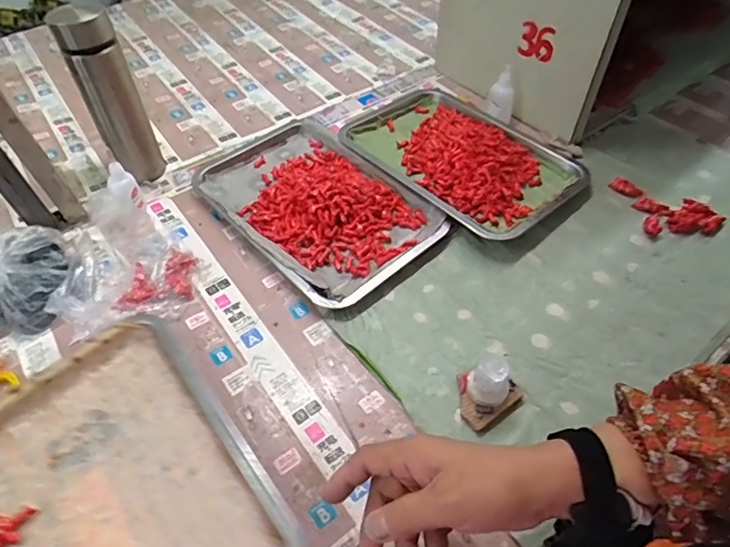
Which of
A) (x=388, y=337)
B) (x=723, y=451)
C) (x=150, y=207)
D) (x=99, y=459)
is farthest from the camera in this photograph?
(x=150, y=207)

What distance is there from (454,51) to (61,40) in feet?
2.126

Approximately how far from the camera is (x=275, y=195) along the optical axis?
2.102 feet

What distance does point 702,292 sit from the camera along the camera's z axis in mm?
544

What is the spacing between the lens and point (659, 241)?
0.584 metres

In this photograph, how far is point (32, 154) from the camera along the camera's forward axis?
1.778 feet

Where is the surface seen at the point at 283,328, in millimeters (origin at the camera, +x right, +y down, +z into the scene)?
(-88, 59, 537)

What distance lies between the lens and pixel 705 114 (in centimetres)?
66.9

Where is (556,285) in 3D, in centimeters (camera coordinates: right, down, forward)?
(21.4, 1.4, 55.5)

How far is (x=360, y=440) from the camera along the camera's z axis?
45.9 cm

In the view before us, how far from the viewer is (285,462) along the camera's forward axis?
1.473ft

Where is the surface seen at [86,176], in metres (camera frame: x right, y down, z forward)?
(-0.382, -0.132, 0.682)

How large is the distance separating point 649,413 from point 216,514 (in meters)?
0.332

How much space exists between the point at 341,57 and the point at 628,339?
629 mm

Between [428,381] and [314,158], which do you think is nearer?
[428,381]

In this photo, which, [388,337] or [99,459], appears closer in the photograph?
[99,459]

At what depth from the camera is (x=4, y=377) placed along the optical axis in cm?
50.0

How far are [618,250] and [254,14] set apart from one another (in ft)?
2.579

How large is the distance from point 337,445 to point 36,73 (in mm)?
834

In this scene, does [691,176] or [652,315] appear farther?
[691,176]

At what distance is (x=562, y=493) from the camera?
1.032 feet

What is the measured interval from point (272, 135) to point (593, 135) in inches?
17.94

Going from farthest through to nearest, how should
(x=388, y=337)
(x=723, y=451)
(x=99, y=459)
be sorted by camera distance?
(x=388, y=337) → (x=99, y=459) → (x=723, y=451)
